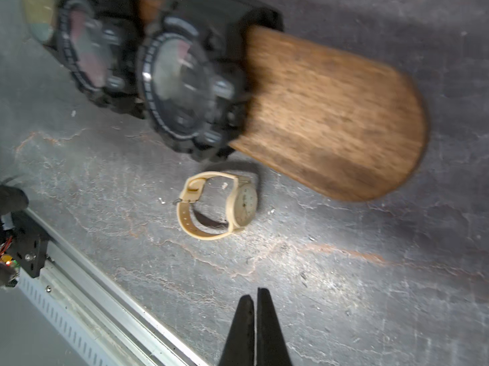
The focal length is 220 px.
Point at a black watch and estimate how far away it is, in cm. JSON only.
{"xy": [191, 73], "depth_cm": 9.0}
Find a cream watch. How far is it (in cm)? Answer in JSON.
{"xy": [242, 199], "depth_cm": 16.9}
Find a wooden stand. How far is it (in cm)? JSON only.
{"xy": [338, 124], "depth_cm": 8.5}
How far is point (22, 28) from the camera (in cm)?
30.8
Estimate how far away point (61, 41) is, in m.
0.12
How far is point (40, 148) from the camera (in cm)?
31.0
